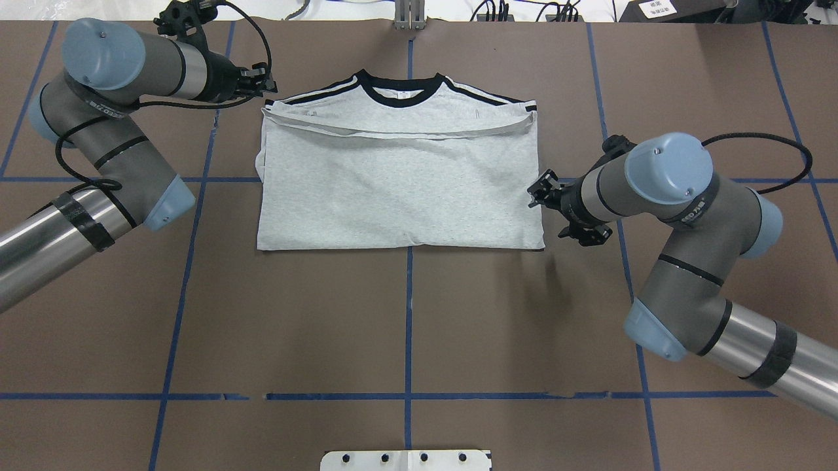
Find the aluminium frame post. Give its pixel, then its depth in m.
(410, 14), 0.991 m
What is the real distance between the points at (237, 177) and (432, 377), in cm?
53.1
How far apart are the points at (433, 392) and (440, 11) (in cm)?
95.2
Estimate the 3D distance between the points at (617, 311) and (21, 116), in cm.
123.2
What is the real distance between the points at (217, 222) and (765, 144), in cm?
110.0
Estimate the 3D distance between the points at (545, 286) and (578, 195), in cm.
23.7
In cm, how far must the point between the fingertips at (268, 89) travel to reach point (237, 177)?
18.7
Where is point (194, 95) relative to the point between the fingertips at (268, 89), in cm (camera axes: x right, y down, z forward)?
-4.2, 6.6, -18.3
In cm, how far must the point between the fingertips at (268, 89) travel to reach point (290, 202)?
20.6
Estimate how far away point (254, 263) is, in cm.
83.2
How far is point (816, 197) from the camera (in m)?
0.897
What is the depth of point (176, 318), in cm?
79.7
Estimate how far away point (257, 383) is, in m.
0.761
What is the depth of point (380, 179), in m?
0.889
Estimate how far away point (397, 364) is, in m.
0.776
